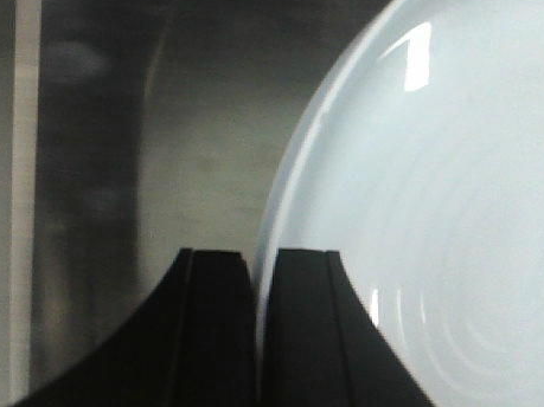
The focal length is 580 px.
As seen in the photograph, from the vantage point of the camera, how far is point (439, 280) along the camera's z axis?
0.162 metres

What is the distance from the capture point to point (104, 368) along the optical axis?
0.249 ft

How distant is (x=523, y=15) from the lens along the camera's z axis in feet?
0.497

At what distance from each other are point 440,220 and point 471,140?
0.023 m

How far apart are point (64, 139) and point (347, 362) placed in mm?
163

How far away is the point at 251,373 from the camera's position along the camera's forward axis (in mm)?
84

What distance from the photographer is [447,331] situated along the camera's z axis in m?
0.166

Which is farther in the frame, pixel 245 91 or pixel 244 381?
pixel 245 91

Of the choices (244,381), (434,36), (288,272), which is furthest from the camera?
(434,36)

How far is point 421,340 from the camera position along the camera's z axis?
16.3 centimetres

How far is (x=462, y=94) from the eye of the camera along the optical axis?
152 millimetres

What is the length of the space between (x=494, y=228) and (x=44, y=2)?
0.555 ft

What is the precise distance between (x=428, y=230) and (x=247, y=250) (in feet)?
0.321

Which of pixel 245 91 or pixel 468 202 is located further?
pixel 245 91

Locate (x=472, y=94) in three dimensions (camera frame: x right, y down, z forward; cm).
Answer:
(5.1, -2.8, 15.3)

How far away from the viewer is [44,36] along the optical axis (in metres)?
0.208

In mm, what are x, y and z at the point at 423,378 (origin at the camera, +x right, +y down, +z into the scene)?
(39, 46, 160)

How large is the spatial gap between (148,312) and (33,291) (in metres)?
0.139

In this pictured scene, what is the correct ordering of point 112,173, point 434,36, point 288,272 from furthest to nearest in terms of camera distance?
point 112,173 → point 434,36 → point 288,272

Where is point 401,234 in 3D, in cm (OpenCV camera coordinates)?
(3.3, 0.8, 15.5)

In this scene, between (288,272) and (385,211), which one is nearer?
(288,272)

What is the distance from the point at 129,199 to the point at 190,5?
0.249 feet

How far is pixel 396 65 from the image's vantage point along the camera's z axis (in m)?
0.142
